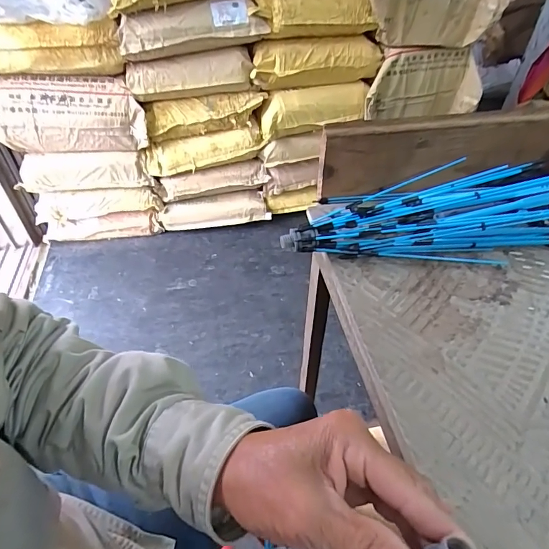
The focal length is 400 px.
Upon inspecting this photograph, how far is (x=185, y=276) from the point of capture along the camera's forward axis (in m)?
1.40

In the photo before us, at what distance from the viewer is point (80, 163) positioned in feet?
4.25

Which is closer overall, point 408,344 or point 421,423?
point 421,423

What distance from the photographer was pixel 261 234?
154.3cm

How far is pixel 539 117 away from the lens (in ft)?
1.49

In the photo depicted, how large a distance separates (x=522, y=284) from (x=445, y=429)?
0.19 metres

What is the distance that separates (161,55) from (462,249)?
1.07 m

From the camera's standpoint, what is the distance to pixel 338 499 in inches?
7.56

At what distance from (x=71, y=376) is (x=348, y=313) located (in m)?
0.23

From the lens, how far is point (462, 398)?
1.052ft

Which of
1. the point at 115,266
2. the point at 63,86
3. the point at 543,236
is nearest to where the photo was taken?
the point at 543,236

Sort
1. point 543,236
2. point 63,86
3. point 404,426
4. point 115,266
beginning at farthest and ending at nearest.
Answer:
point 115,266 → point 63,86 → point 543,236 → point 404,426

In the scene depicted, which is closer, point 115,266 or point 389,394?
point 389,394

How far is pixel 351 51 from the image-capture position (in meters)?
1.23

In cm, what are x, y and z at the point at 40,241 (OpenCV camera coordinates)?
(-86.8, -12.6, 147.3)

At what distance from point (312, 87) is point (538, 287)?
3.573ft

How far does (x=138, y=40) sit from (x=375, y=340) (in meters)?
1.13

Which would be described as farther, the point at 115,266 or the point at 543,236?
the point at 115,266

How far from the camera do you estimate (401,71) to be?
4.184 ft

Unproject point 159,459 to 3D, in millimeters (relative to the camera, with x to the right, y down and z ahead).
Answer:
(-64, 102, 229)

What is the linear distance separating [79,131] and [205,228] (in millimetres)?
539

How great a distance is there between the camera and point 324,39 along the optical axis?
1.22 metres

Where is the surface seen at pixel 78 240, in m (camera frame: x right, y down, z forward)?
(-0.734, -0.129, 1.483)
